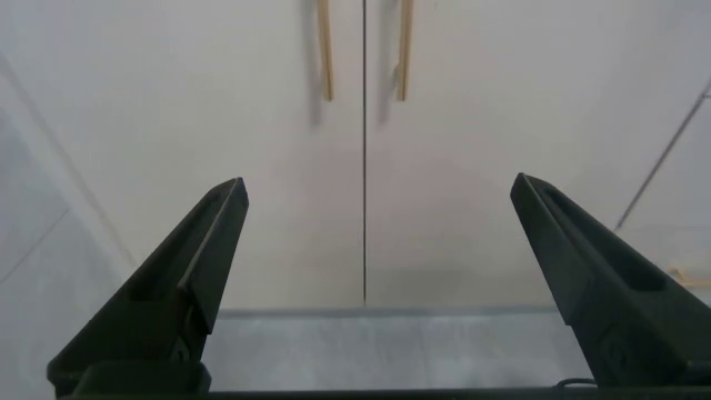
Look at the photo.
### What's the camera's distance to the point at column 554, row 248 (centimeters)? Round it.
10

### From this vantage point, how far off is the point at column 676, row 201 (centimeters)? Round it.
55

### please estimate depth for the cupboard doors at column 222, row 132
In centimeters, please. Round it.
44

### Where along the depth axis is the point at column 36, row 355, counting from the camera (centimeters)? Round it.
46

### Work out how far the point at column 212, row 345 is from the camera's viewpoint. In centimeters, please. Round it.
79

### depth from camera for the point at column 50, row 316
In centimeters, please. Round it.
48

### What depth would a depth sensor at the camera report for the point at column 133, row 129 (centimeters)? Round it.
43

